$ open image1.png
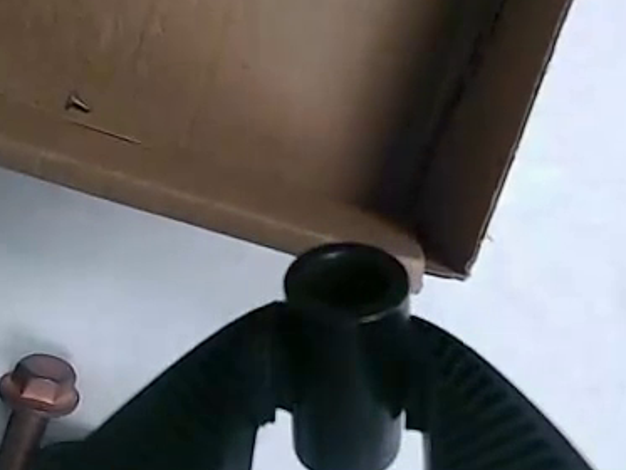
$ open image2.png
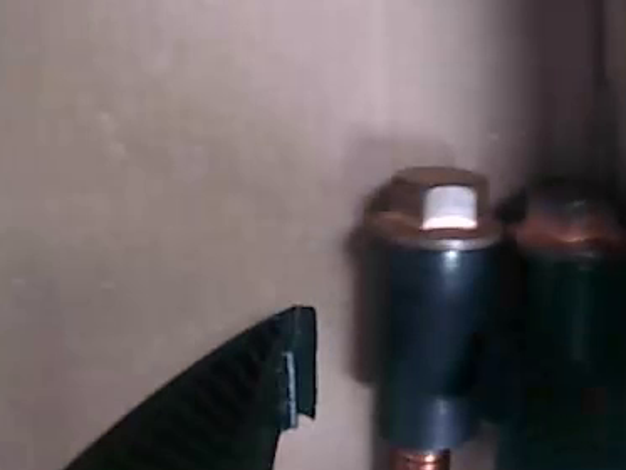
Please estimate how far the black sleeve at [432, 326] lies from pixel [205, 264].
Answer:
4.1 centimeters
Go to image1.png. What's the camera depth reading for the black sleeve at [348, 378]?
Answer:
11.8 centimeters
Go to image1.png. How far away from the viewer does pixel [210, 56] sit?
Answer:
19.1 centimeters
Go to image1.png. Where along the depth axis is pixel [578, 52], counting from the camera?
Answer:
18.7 centimeters
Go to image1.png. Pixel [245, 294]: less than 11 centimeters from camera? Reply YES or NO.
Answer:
NO
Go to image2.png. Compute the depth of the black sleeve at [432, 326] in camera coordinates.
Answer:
12.5 centimeters
